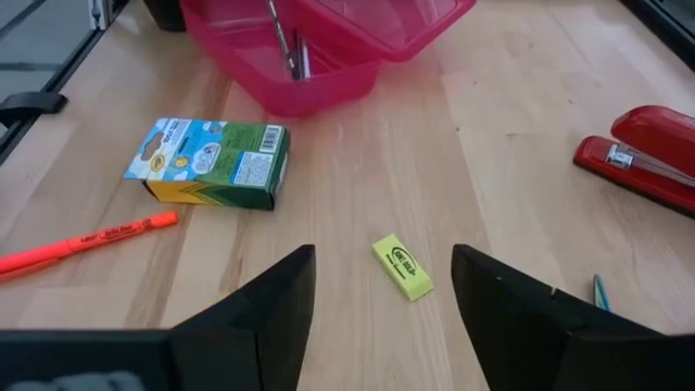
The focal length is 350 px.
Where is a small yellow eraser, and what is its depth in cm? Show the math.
Pixel: (402, 266)
Edge pixels: (382, 239), (424, 295)
Span in pixels = √((424 − 382)² + (295 − 239)²) = 70 px
True span ≈ 4.9 cm
Depth = focal length × true span ÷ span in pixels = 350 × 4.9 ÷ 70 = 24.5 cm
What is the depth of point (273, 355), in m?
0.065
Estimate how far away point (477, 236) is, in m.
0.273
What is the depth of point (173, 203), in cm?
28.9
